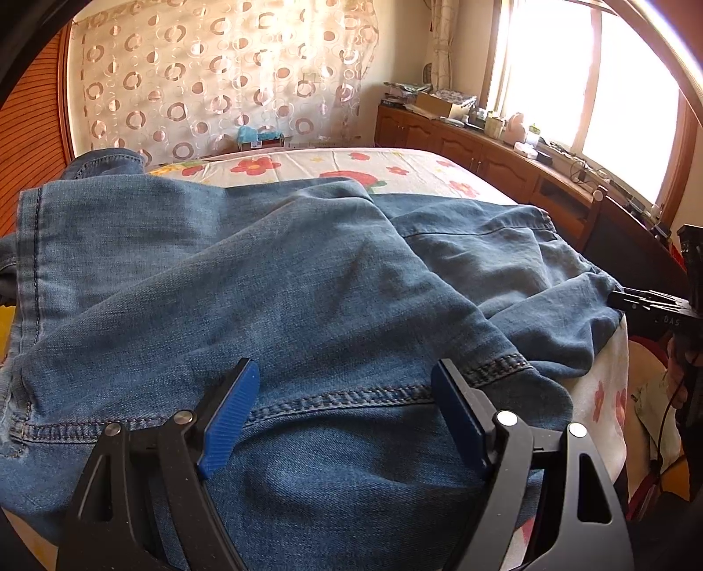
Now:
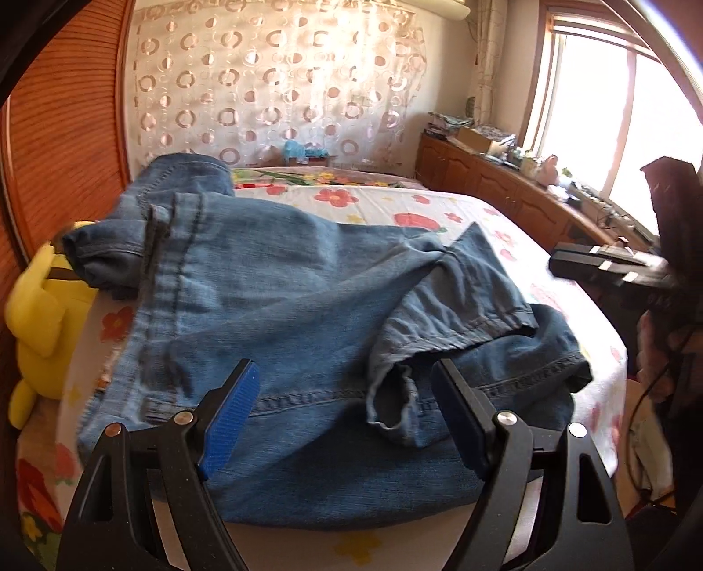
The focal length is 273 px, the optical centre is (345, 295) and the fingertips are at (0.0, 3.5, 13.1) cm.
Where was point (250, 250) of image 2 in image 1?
[107, 236]
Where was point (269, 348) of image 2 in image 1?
[110, 353]
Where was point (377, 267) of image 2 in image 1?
[248, 227]
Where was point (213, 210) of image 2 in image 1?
[50, 200]
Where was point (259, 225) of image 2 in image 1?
[112, 205]
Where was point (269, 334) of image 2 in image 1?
[99, 337]
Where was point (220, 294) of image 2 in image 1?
[78, 294]
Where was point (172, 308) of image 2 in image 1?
[36, 317]
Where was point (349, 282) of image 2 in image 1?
[200, 254]
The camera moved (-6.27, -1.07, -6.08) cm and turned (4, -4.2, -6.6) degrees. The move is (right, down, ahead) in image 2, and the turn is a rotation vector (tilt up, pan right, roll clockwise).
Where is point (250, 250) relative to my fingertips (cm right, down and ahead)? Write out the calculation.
In image 1: (107, 236)
Lens distortion: too large to triangulate
Estimated depth: about 18.9 cm
Right of the camera: about -6.9 cm
Down from the camera: about -3.3 cm
From the fingertips = (right, down, depth) - fingertips = (-6.9, -3.3, 18.9) - (0.0, 3.5, 13.1) = (-6.9, -6.8, 5.8) cm
Between the fingers? no
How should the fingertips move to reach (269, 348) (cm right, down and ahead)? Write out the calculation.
In image 1: (110, 353)
Lens distortion: too large to triangulate
Estimated depth: about 15.0 cm
Right of the camera: about -4.3 cm
Down from the camera: about 3.0 cm
From the fingertips = (right, down, depth) - fingertips = (-4.3, 3.0, 15.0) - (0.0, 3.5, 13.1) = (-4.3, -0.5, 1.9) cm
Between the fingers? no
